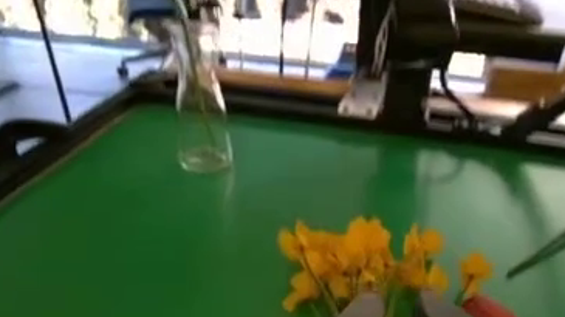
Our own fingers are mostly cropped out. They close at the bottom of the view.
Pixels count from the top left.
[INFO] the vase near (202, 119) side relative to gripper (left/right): Left.
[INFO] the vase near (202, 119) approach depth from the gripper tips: 415 millimetres.
